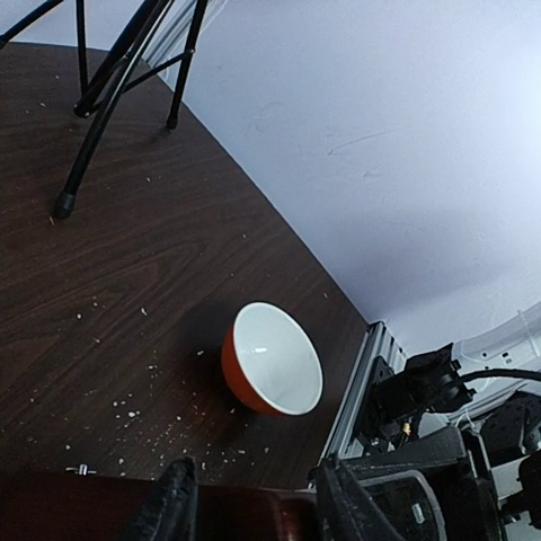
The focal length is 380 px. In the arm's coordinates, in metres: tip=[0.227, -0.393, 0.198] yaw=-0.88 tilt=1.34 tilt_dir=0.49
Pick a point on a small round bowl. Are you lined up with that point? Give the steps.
Small round bowl: at (271, 363)
Spot straight below the gripper: (242, 479)
Error right in the image ≈ 0.161 m
Error up in the image ≈ 0.200 m
Image right, in the arm's axes = (cos(yaw), sin(yaw)) = (cos(-0.88), sin(-0.88)) = (0.637, -0.771)
Image up, in the arm's axes = (-sin(yaw), cos(yaw)) = (0.771, 0.637)
Move = error right · image right + error up · image up = 0.161 · (0.637, -0.771) + 0.200 · (0.771, 0.637) = (0.257, 0.003) m
New position = tip + move = (0.227, -0.393) + (0.257, 0.003) = (0.484, -0.390) m
Length of the move = √(0.257² + 0.003²) = 0.257 m
Lined up (within 0.02 m)? 0.257 ≥ 0.02, so no
